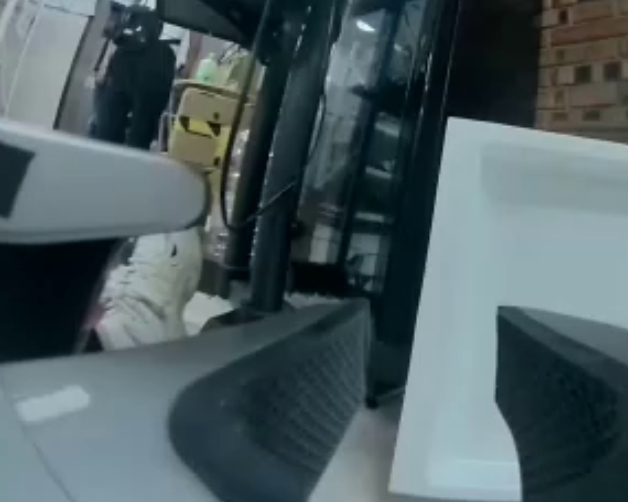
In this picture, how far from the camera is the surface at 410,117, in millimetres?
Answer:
Somewhere near 446 millimetres.
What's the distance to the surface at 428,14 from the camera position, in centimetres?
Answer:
Approximately 41.5 centimetres.
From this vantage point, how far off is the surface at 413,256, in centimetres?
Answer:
Maybe 47.8 centimetres.
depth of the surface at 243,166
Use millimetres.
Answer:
Its depth is about 642 millimetres.
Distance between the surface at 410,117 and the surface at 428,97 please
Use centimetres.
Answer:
Roughly 4.0 centimetres in a straight line.
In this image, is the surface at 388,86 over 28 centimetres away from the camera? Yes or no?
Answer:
yes
